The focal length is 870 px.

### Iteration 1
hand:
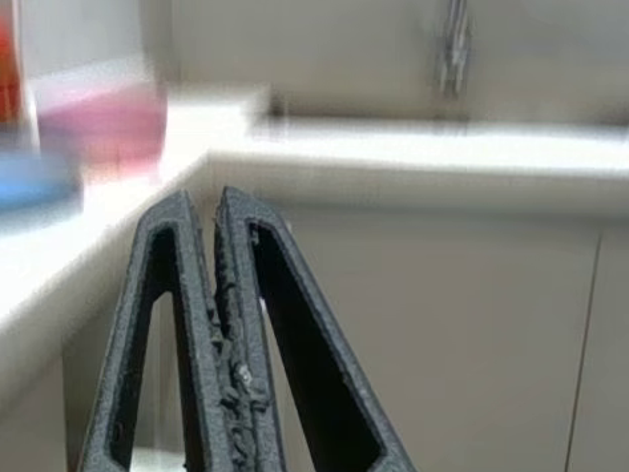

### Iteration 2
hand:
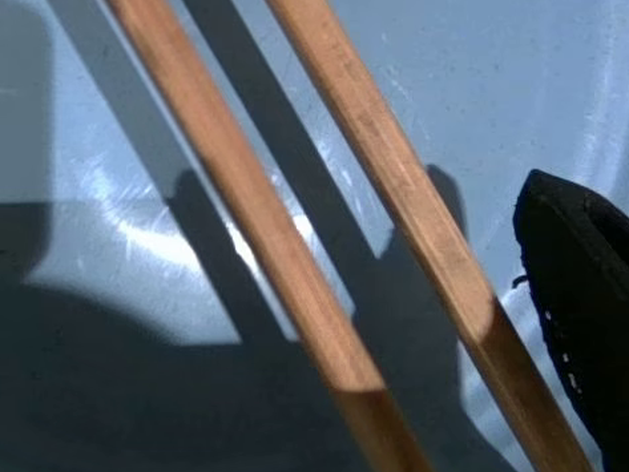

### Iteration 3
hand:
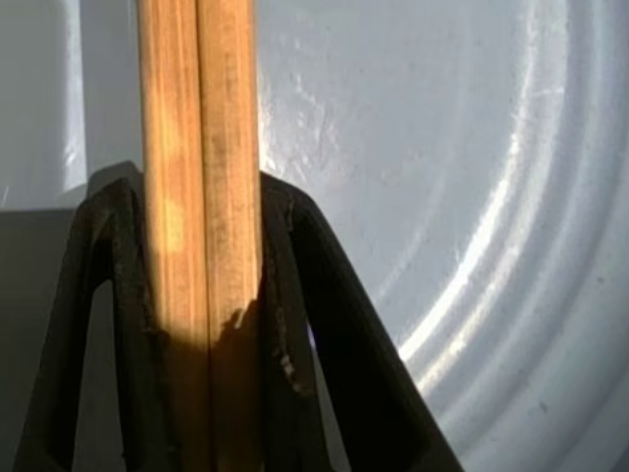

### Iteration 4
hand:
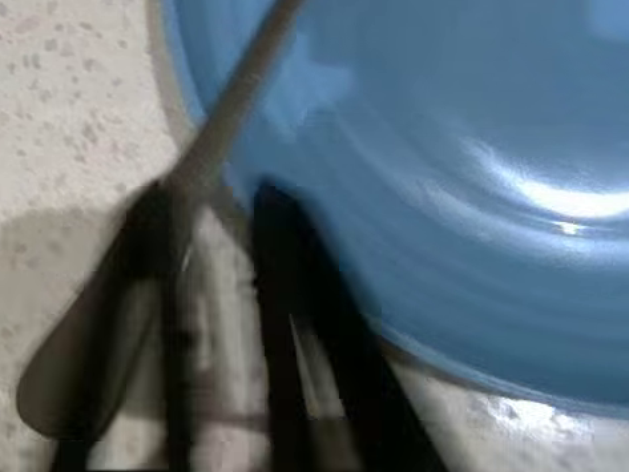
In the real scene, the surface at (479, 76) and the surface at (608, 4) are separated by 3cm, point to point.
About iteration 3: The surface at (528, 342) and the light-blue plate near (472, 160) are 3cm apart.
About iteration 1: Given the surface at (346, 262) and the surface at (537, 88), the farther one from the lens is the surface at (537, 88).
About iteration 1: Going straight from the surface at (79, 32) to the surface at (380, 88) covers 65cm.
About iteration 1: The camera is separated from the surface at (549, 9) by 147cm.
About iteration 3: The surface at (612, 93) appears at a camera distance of 15cm.
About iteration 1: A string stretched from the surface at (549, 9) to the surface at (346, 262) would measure 78cm.
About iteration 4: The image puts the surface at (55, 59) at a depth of 20cm.
